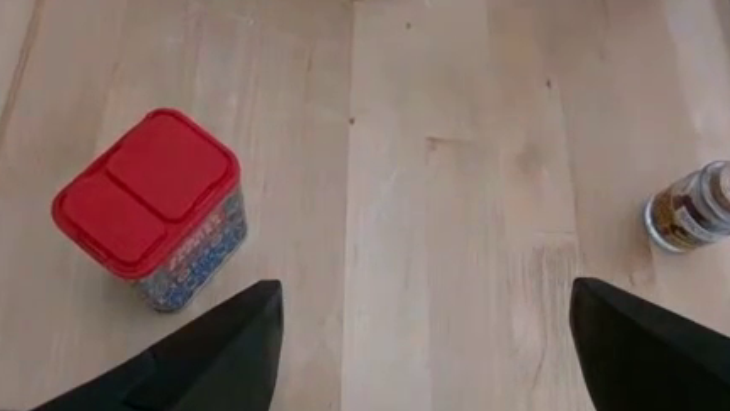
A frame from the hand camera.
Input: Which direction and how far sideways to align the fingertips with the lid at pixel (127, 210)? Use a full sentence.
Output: Seen from the wrist camera, the lid at pixel (127, 210) is offset from the fingertips by 0.104 metres to the left.
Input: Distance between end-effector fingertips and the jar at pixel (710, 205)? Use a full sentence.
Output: From the end effector fingertips to the jar at pixel (710, 205) it is 0.251 metres.
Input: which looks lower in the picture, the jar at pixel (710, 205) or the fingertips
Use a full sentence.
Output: The fingertips are lower in the picture.
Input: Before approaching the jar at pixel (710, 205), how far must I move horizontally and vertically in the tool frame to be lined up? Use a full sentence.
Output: In the gripper's own frame, pointing the fingers straight at the jar at pixel (710, 205) calls for a shift of 0.171 metres to the right and 0.046 metres down.
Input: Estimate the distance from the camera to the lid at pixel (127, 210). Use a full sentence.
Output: The distance from the camera to the lid at pixel (127, 210) is 0.207 metres.
